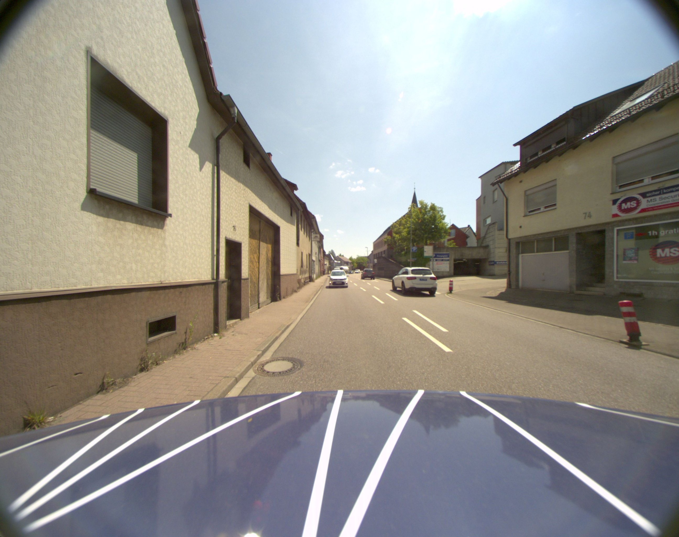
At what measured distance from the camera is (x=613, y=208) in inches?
386

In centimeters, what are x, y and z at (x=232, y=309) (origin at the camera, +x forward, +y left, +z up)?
(647, 294, -104)

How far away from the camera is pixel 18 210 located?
2057 millimetres

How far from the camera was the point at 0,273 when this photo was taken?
195 centimetres

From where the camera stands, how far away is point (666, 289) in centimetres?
843

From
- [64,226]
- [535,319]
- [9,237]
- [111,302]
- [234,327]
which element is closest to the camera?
[9,237]

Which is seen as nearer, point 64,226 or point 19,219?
point 19,219

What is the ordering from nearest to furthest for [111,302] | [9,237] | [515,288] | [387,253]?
1. [9,237]
2. [111,302]
3. [515,288]
4. [387,253]

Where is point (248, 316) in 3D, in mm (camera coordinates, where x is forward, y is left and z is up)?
(7275, 2824, -1364)

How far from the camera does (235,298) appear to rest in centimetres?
653

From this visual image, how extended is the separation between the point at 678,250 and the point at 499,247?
64.8 feet

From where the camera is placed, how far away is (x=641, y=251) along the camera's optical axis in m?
9.04

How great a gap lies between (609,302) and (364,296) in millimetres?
10918

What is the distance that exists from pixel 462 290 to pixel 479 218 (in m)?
25.3

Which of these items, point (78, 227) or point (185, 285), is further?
point (185, 285)

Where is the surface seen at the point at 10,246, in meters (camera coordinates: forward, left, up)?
(2.01, 2.79, 0.20)

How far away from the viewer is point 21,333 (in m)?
2.04

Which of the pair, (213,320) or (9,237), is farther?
(213,320)

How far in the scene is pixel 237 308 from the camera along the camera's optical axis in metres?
6.47

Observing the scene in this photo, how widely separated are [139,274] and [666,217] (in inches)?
596

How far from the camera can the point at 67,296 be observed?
2.44m

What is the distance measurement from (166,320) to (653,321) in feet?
40.4

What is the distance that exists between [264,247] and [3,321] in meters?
7.86
